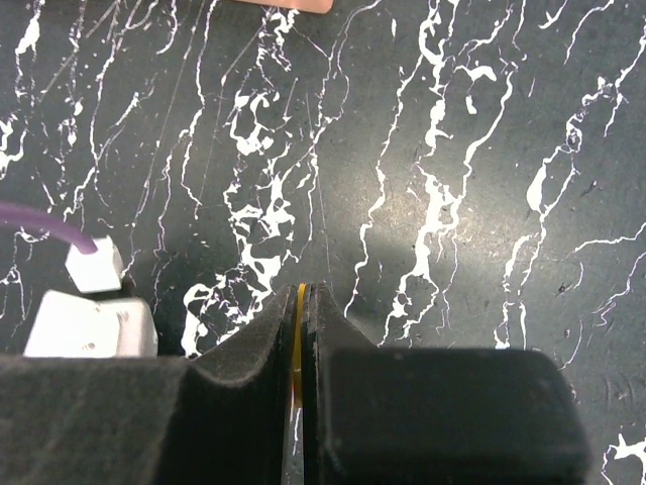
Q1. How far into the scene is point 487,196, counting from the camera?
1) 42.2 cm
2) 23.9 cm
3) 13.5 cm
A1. 2

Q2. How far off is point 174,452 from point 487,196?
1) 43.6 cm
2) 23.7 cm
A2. 2

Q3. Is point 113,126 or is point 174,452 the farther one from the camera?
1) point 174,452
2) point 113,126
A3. 2

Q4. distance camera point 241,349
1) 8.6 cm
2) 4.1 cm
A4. 1

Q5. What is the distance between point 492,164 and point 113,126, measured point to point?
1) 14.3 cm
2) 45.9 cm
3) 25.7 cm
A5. 3

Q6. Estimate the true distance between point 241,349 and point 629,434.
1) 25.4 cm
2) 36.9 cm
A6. 1

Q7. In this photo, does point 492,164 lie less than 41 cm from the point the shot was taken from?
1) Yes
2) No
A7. 1

